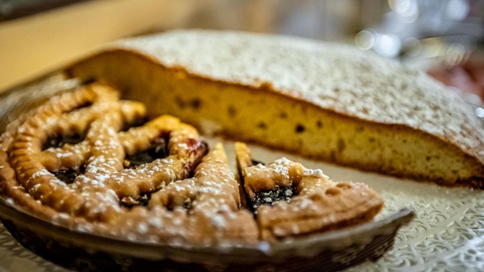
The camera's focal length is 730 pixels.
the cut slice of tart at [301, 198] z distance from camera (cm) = 38.8
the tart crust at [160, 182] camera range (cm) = 41.8
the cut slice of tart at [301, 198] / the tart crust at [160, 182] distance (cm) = 8.3
